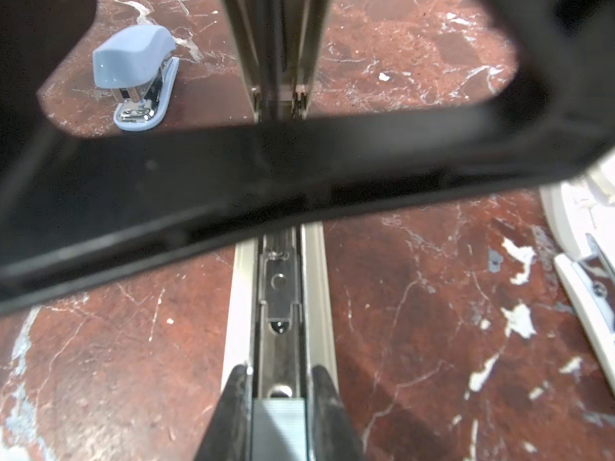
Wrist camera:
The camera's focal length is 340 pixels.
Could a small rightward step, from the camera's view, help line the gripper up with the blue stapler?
no

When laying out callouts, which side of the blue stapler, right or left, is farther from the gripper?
left

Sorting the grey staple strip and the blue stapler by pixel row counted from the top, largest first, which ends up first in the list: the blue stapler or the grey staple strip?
the grey staple strip

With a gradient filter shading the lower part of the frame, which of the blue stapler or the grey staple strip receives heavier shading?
the grey staple strip

